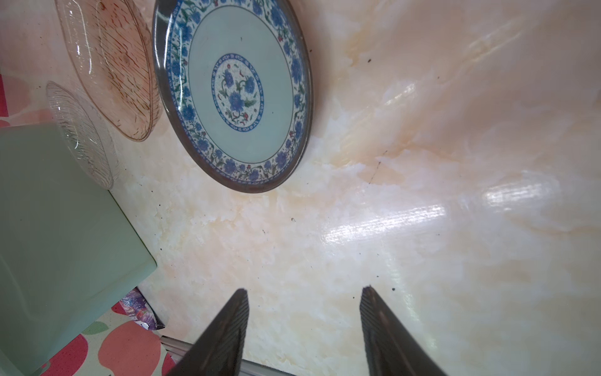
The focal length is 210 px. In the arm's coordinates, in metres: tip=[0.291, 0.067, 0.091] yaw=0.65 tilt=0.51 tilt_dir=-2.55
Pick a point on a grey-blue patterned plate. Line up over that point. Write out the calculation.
Grey-blue patterned plate: at (232, 94)
Where the gripper would land: (353, 208)
Error right in the image ≈ -0.106 m
Error up in the image ≈ 0.073 m
Image right, in the arm's axes = (cos(yaw), sin(yaw)) = (cos(0.65), sin(0.65)) = (0.796, 0.605)
Image up, in the arm's axes = (-sin(yaw), cos(yaw)) = (-0.605, 0.796)
Move = error right * image right + error up * image up = -0.106 * (0.796, 0.605) + 0.073 * (-0.605, 0.796) = (-0.129, -0.006) m
New position = tip + move = (0.291, 0.067) + (-0.129, -0.006) = (0.162, 0.061) m
Distance to move = sqrt((-0.129)^2 + (-0.006)^2) = 0.129 m
Lined up to begin with (within 0.02 m)? 0.129 >= 0.02, so no
